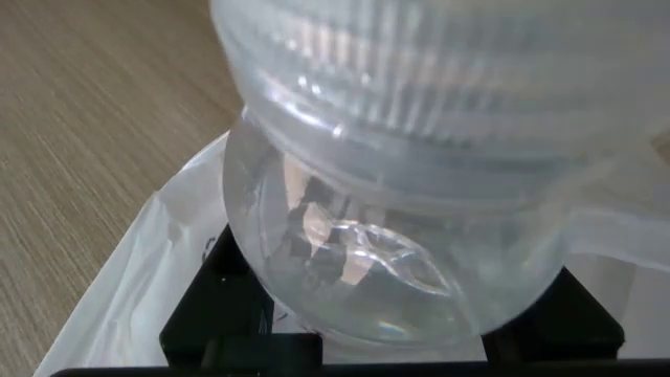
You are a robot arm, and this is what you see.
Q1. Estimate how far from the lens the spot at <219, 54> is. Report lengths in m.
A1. It's about 0.270 m away.

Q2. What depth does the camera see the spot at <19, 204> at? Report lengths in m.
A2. Estimated at 0.202 m.

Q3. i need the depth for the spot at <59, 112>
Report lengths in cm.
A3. Roughly 23.5 cm from the viewpoint.

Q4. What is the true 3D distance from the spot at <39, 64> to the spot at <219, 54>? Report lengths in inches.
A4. Around 5.2 in, point to point.

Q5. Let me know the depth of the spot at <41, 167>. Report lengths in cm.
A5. Around 21.5 cm.

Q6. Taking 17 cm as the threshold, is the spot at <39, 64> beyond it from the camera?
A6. Yes.

